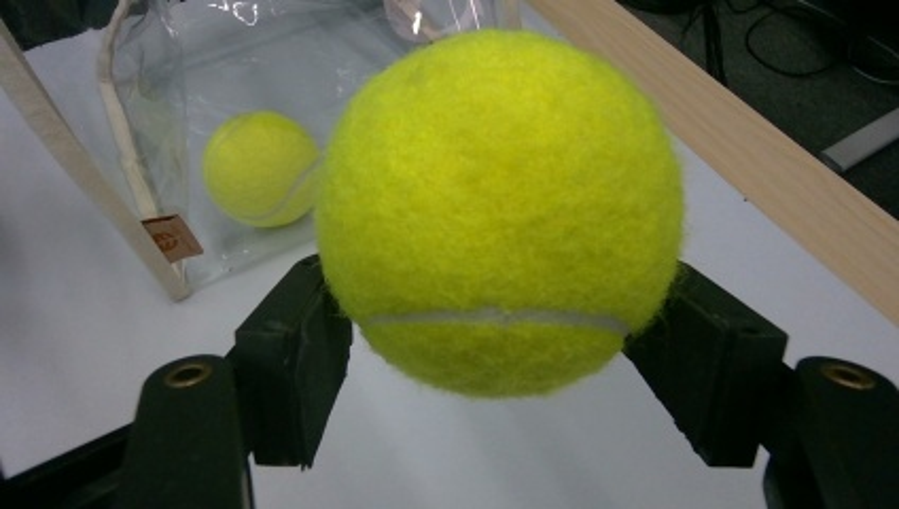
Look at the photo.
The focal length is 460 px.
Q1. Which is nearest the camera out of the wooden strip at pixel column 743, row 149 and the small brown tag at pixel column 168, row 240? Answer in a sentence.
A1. The wooden strip at pixel column 743, row 149 and the small brown tag at pixel column 168, row 240 differ in depth, and the closer of them is the small brown tag.

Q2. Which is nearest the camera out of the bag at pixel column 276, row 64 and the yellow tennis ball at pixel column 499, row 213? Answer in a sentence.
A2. The bag at pixel column 276, row 64 and the yellow tennis ball at pixel column 499, row 213 differ in depth, and the closer of them is the yellow tennis ball.

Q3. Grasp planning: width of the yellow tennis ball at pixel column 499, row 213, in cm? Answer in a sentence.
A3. The true width of the yellow tennis ball at pixel column 499, row 213 is 5 centimeters.

